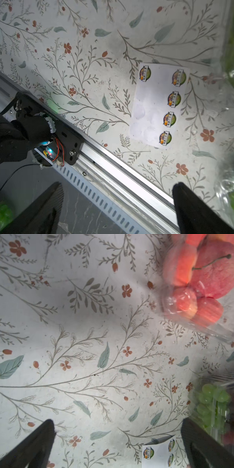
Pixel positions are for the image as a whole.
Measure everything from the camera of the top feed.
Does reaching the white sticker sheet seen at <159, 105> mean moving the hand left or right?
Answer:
right
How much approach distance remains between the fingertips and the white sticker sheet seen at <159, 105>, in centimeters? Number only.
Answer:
12.7
